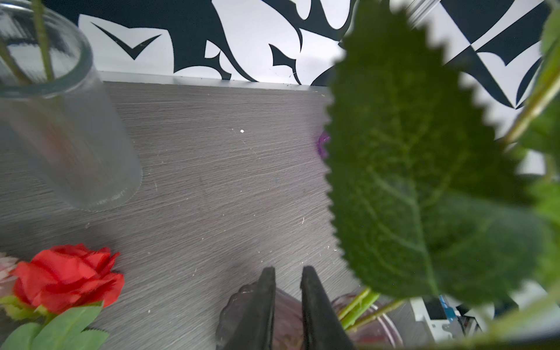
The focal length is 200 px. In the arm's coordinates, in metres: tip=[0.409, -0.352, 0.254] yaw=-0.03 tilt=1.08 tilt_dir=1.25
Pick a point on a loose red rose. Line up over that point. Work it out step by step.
Loose red rose: pixel (66, 279)
Spot straight below the gripper: (205, 288)
Gap right in the image ≈ -0.130 m
Gap up in the image ≈ 0.007 m
Image right, in the arm's axes = (cos(yaw), sin(yaw)) = (cos(-0.03), sin(-0.03)) = (1.000, -0.030)
Image up, in the arm's axes = (-sin(yaw), cos(yaw)) = (0.030, 1.000)
Move = gap right × image right + gap up × image up = -0.130 × (1.000, -0.030) + 0.007 × (0.030, 1.000) = (-0.130, 0.011) m
Target = tip + move = (0.409, -0.352) + (-0.130, 0.011) = (0.279, -0.341) m
Length of the move = √((-0.130)² + 0.011²) = 0.130 m
Lined up to begin with (within 0.02 m)? 0.130 ≥ 0.02, so no
